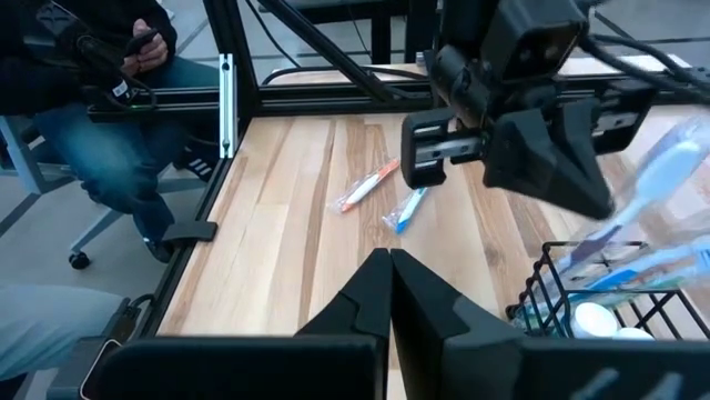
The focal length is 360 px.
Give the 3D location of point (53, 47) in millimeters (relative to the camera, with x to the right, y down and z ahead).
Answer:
(-423, -216, 502)

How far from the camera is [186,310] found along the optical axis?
34.7 centimetres

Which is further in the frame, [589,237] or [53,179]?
[53,179]

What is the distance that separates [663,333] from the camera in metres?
0.307

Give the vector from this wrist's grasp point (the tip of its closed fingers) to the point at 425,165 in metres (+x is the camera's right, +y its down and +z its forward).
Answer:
(0.041, -0.044, 0.152)

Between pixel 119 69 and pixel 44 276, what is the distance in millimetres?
1248

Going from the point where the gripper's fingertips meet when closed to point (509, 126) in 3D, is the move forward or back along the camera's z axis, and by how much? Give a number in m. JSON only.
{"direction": "forward", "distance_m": 0.117}

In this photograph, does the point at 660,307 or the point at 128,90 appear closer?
the point at 660,307

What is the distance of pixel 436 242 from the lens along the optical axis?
39.1 cm

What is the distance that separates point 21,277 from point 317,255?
1604 mm

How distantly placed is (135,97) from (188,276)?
396 millimetres

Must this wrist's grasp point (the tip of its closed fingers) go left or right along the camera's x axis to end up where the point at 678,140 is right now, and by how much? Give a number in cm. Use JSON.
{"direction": "right", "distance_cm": 15.0}

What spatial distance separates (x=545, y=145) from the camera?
22.2 cm

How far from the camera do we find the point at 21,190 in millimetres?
1749

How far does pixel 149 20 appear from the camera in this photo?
1.106 metres

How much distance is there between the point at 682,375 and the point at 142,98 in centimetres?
72.2

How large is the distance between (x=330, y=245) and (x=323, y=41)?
30.0 centimetres

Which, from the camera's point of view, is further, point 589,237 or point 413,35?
point 413,35

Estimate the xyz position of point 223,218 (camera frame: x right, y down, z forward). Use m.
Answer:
(-0.159, 0.021, 0.435)

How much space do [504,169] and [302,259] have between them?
0.743ft

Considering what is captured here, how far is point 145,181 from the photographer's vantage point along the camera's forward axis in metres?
0.887

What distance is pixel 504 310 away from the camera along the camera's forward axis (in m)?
0.330

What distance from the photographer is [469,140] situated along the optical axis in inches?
9.81

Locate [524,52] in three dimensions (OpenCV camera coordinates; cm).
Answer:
(10.7, -9.3, 22.6)

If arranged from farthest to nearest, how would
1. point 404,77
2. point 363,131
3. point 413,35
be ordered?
1. point 413,35
2. point 404,77
3. point 363,131

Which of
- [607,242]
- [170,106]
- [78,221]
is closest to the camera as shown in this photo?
[607,242]

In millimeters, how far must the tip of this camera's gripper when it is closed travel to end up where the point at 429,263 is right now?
274
